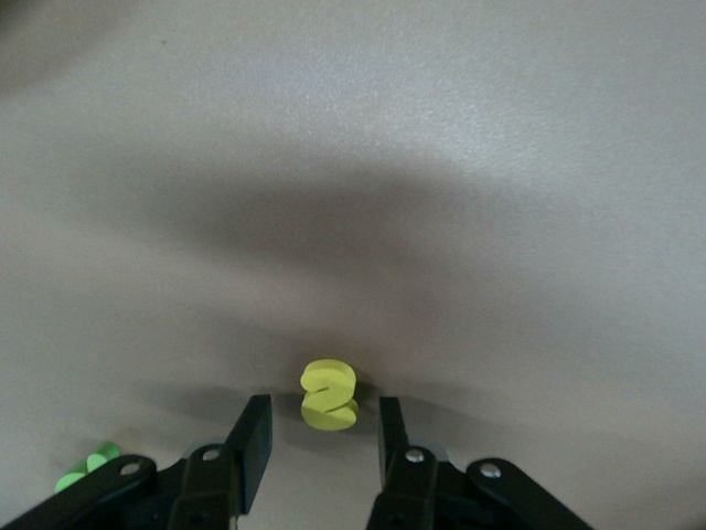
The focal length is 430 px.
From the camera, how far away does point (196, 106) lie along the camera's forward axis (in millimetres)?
140

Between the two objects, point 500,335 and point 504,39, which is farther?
point 500,335

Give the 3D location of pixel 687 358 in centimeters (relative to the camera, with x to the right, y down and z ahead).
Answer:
(11.7, 3.2, 14.9)

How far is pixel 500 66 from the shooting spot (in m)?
0.133

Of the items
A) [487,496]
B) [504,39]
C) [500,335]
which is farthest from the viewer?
[500,335]

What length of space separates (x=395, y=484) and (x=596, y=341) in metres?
0.092

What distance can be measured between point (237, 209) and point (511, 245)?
94 mm

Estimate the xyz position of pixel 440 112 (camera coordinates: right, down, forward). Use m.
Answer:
(0.027, -0.050, 0.136)

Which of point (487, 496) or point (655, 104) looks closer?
point (487, 496)

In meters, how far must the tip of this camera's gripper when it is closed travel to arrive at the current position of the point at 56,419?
0.108

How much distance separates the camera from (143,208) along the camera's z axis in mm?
148

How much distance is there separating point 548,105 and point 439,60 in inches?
1.47

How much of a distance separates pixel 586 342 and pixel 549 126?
76 mm

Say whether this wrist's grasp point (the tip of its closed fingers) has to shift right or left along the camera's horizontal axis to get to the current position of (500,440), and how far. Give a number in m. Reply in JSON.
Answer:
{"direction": "right", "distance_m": 0.065}

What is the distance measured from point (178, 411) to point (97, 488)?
0.063 m

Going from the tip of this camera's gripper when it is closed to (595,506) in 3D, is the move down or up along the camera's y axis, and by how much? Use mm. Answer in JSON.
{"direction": "down", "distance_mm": 33}

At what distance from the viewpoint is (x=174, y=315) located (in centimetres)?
15.6

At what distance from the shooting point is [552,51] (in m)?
0.131

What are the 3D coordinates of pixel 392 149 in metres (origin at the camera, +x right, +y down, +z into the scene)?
(0.012, -0.038, 0.140)

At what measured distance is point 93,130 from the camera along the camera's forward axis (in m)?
0.143

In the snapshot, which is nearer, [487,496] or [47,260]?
[487,496]

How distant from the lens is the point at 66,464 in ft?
0.566

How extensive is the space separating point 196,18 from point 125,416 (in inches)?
5.79

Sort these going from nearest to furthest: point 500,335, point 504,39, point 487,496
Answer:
point 487,496
point 504,39
point 500,335

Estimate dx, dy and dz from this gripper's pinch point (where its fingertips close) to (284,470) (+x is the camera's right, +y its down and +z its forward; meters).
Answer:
(-0.018, 0.021, 0.004)

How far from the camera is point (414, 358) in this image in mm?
155

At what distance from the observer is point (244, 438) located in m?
0.128
